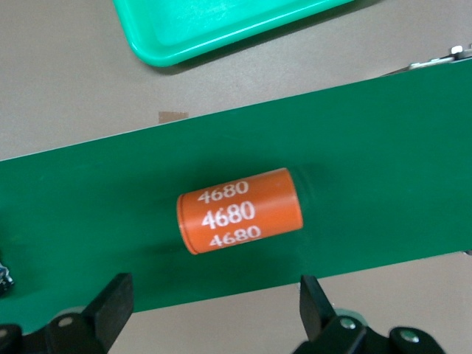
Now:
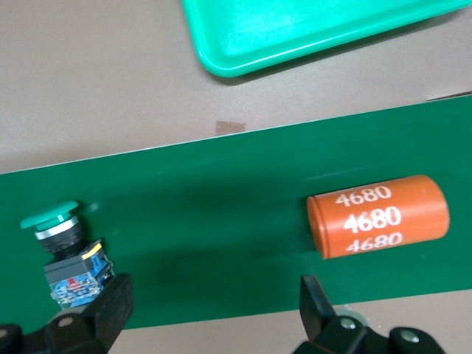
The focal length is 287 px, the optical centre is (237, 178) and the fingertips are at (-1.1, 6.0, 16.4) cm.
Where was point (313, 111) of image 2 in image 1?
[254, 97]
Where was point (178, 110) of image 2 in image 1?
[120, 102]
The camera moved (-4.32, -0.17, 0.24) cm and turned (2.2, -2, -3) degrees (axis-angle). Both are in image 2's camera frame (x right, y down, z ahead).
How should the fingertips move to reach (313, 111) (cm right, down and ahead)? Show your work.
Match in image 1: (254, 97)
Lens distortion: small
Corrected for the turn = (254, 97) rotated by (-2.2, 2, 3) degrees = (268, 110)
Shift in x = 268 − 313 = -45 px
Pixels from centre = 268 − 237 = 31 px
Depth = (focal length × move right − pixels from centre × move ahead) ÷ shift = (287 × (-4.32) − 31 × 0.24) ÷ (-45) = (-1239.84 − 7.44) ÷ (-45) = -1247.28 ÷ (-45) = 27.7 cm
Right of the camera = (x − centre x) × depth ÷ focal length = (313 − 237) × 27.7 ÷ 287 = 7.3 cm
Down from the camera = (y − centre y) × depth ÷ focal length = (111 − 178) × 27.7 ÷ 287 = -6.5 cm
From the fingertips = (right, down, depth) − fingertips = (7.3, -6.5, 27.7) − (-1.1, 6.0, 16.4) = (8.4, -12.5, 11.3) cm
Between the fingers? no
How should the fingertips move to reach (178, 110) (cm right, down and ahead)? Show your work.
Match in image 1: (120, 102)
Lens distortion: small
Corrected for the turn = (120, 102) rotated by (-2.2, 2, 3) degrees = (136, 109)
Shift in x = 136 − 178 = -42 px
Pixels from centre = 136 − 237 = -101 px
Depth = (focal length × move right − pixels from centre × move ahead) ÷ shift = (287 × (-4.32) − (-101) × 0.24) ÷ (-42) = (-1239.84 − (-24.24)) ÷ (-42) = -1215.6 ÷ (-42) = 28.9 cm
Right of the camera = (x − centre x) × depth ÷ focal length = (178 − 237) × 28.9 ÷ 287 = -5.9 cm
Down from the camera = (y − centre y) × depth ÷ focal length = (110 − 178) × 28.9 ÷ 287 = -6.8 cm
From the fingertips = (right, down, depth) − fingertips = (-5.9, -6.8, 28.9) − (-1.1, 6.0, 16.4) = (-4.8, -12.8, 12.5) cm
Between the fingers? no
